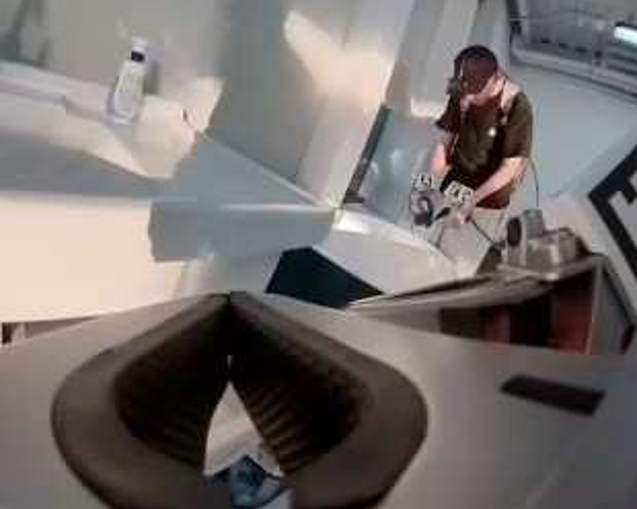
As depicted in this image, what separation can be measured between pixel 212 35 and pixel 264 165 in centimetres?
53.9

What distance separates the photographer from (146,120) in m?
0.526

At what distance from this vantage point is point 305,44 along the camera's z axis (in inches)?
37.86

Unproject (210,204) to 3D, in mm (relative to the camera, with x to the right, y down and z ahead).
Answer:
(-86, -38, 238)

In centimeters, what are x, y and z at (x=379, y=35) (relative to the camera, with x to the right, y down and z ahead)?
(29.7, -84.8, 107.3)

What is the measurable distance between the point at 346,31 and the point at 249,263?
1183mm

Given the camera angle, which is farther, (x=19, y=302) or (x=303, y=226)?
(x=303, y=226)

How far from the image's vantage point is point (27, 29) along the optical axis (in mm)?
332

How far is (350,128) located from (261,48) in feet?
1.679

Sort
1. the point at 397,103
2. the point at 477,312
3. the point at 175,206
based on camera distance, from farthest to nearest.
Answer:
the point at 397,103 > the point at 175,206 > the point at 477,312

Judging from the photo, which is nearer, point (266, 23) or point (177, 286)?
point (177, 286)

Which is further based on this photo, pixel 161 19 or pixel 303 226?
pixel 161 19

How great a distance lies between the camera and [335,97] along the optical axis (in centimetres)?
120.2

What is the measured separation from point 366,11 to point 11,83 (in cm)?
129.8

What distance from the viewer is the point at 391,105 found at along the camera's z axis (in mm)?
1669

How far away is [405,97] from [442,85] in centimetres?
29.0

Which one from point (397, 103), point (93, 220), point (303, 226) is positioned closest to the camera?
point (93, 220)

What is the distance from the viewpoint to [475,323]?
152 millimetres

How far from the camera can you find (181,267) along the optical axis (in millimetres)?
302

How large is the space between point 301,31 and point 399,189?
4.501 ft

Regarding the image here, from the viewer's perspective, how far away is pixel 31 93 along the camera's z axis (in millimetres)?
316

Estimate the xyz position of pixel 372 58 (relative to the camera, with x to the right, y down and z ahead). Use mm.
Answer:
(261, -761, 1108)

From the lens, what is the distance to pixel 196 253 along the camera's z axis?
25.3 centimetres
